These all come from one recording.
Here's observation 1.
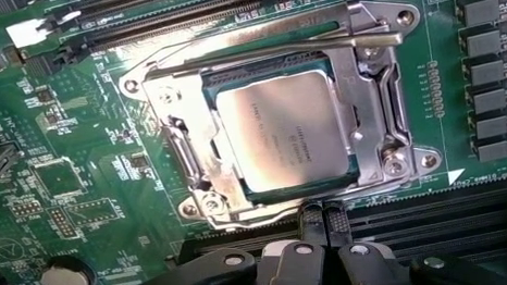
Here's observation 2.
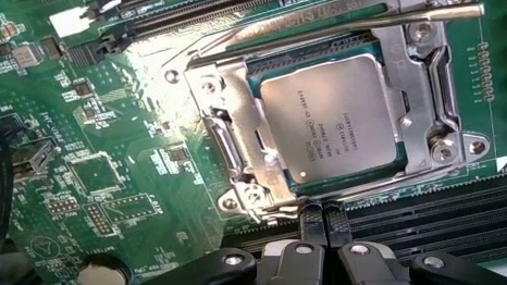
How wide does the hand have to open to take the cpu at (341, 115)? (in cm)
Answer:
Width-wise, the cpu at (341, 115) comes in at 4.0 cm.
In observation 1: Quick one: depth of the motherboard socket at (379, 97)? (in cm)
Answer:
The motherboard socket at (379, 97) is at a depth of 14.3 cm.
